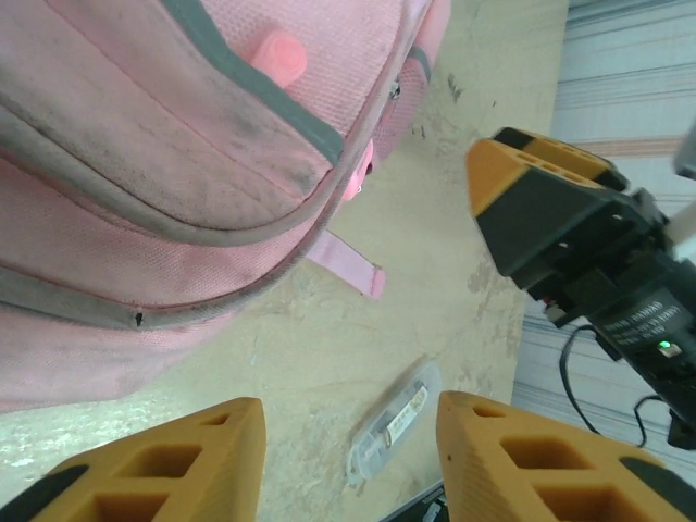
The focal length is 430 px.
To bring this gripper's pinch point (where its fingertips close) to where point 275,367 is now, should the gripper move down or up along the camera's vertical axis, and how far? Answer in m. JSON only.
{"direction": "down", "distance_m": 0.040}

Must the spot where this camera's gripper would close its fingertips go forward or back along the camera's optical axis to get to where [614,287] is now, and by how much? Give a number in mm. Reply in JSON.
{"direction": "forward", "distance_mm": 96}

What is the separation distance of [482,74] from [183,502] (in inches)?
19.86

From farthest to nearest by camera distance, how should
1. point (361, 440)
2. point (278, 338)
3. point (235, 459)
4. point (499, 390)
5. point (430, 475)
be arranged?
point (499, 390) > point (430, 475) > point (361, 440) > point (278, 338) > point (235, 459)

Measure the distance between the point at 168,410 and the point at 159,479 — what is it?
19.1 cm

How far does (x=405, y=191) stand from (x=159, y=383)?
25.2 cm

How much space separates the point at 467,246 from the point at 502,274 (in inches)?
10.97

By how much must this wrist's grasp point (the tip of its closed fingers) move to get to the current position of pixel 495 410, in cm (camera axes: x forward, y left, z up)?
(-1.3, -2.8, 0.5)

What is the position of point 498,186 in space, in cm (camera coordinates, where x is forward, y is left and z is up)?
(20.6, -7.5, 3.5)

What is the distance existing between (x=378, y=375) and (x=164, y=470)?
1.059ft

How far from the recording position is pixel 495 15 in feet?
1.56

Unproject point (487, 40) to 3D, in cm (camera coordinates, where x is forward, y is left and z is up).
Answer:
(46.8, -16.0, 24.2)

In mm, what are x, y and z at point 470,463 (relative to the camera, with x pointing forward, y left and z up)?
(71, -21, -35)

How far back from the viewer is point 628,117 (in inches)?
25.86

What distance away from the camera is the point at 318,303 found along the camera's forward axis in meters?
0.31

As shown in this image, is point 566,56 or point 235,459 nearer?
point 235,459

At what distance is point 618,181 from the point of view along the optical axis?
236mm

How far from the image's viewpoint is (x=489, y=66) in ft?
1.57

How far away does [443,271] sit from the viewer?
45.2 centimetres

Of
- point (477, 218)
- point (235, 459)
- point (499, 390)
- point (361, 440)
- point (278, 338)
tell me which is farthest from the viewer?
point (499, 390)

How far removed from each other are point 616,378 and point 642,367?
20.10 inches

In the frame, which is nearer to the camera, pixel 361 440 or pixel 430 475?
pixel 361 440

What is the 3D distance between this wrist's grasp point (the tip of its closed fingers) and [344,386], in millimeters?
263

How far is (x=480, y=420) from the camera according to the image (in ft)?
0.25

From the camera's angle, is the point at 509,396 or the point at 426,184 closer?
the point at 426,184

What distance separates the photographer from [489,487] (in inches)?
2.42

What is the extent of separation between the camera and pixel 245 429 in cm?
8.0
